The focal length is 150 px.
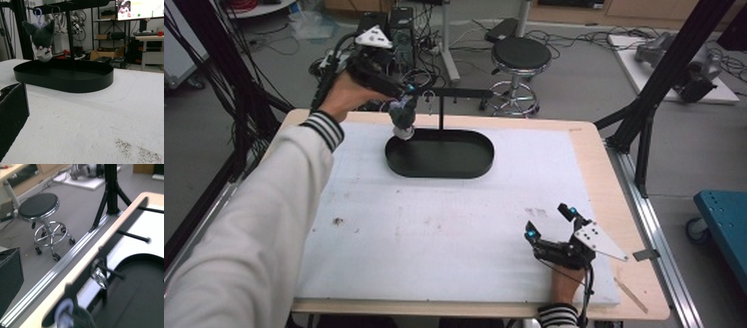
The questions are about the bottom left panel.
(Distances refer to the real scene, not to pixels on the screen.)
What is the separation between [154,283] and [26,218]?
35.66 inches

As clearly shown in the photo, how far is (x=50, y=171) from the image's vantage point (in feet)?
8.469

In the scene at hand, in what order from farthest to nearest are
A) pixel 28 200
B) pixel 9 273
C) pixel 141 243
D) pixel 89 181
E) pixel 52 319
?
1. pixel 89 181
2. pixel 28 200
3. pixel 141 243
4. pixel 52 319
5. pixel 9 273

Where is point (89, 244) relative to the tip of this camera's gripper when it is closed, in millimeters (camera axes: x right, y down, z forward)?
(62, -15, 1228)

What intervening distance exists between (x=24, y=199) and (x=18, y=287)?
7.829 feet

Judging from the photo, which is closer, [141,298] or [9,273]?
[9,273]

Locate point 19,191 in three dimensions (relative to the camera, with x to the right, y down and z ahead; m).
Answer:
(-0.986, -0.856, 2.291)

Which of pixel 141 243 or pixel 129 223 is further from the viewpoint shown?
pixel 141 243

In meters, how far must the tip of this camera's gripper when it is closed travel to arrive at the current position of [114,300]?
0.255

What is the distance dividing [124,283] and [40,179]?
2.598m

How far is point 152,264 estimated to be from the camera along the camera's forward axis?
1.222ft

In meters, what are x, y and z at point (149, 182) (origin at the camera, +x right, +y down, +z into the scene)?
(0.879, -0.818, 1.923)

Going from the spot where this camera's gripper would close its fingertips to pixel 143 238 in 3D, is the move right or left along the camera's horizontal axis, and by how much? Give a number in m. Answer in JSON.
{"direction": "right", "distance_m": 0.074}

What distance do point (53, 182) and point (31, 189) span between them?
0.377 meters

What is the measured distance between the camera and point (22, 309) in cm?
102.2

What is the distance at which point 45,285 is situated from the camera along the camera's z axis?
1129 millimetres

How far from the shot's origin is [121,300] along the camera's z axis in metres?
0.328

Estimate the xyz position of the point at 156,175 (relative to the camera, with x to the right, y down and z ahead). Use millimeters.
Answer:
(977, -933, 1960)

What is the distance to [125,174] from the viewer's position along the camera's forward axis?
7.245 ft

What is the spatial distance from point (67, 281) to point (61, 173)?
2.544m

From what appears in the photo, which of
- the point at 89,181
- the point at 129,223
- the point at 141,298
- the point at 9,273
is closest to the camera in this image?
the point at 9,273

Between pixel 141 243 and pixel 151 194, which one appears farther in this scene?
pixel 151 194

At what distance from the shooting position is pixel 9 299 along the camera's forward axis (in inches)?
3.04

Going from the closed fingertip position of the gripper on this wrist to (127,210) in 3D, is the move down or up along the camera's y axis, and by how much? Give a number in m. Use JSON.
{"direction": "up", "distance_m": 0.143}

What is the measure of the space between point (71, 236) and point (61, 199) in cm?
85.1

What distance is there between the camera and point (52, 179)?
7.958ft

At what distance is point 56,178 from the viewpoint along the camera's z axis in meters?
2.431
